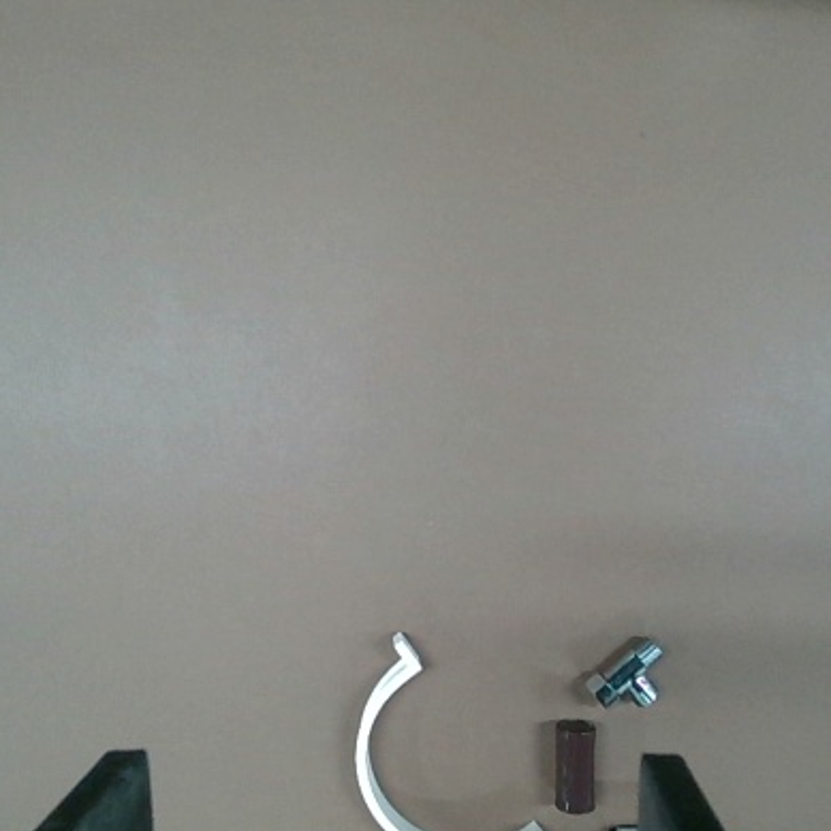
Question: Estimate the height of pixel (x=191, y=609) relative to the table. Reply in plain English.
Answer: It's 0.000 m up.

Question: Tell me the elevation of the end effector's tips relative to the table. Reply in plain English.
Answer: The drop is 0.441 m.

